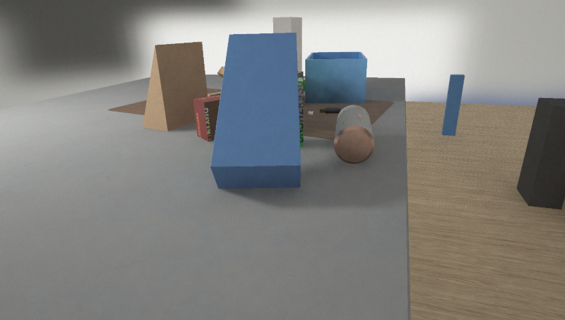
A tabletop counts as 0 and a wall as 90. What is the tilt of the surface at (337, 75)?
approx. 90 degrees
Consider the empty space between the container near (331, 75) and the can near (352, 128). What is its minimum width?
approx. 0.255 meters
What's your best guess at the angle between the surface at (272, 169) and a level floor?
approx. 58 degrees
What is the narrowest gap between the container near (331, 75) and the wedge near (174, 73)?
approx. 0.237 meters
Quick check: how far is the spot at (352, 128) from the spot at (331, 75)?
approx. 0.390 meters
